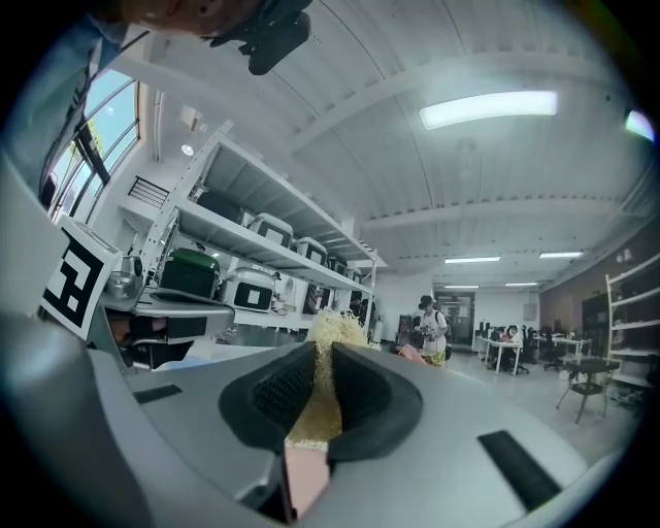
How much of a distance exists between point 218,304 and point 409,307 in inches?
220.68

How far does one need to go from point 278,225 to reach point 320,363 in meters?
1.082

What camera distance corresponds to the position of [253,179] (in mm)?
935

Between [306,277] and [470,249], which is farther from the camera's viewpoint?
[470,249]

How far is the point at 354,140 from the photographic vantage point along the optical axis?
1479 mm

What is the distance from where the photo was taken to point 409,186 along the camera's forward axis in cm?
192.8

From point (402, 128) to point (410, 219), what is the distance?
4.931 feet

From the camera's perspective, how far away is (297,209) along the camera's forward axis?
1.224 metres

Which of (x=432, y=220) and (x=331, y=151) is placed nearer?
(x=331, y=151)

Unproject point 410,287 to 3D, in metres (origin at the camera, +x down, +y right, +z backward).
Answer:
(0.727, 2.899, -4.944)

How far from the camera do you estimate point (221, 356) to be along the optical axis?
882 millimetres

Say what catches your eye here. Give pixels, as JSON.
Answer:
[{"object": "sponge", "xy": [322, 398]}]

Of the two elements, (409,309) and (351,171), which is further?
(409,309)

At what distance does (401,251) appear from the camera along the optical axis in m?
3.911

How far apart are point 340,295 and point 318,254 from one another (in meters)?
1.043

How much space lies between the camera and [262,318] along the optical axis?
0.819 m

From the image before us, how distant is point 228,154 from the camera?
0.714 metres

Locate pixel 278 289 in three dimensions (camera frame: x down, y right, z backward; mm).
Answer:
(685, -1395, -4459)
